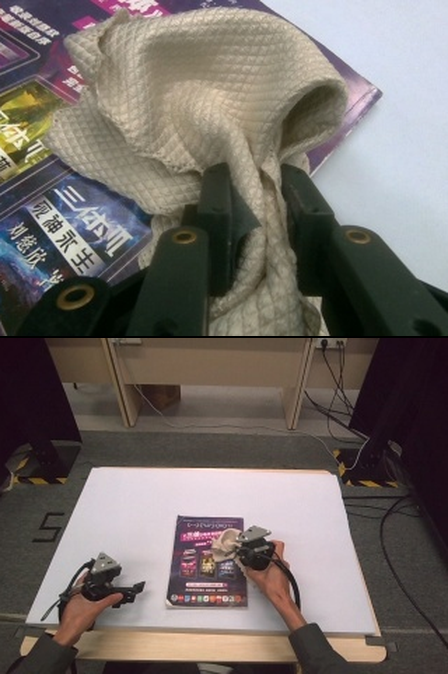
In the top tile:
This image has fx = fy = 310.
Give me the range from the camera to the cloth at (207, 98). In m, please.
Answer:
around 0.095 m
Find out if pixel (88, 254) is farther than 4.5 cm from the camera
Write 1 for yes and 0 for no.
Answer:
1
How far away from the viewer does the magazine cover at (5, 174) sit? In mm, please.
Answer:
around 106 mm
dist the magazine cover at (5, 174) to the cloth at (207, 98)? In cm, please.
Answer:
around 7.7 cm
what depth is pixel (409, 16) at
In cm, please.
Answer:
around 22.2 cm
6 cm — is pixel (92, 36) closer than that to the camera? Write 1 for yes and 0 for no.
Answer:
0
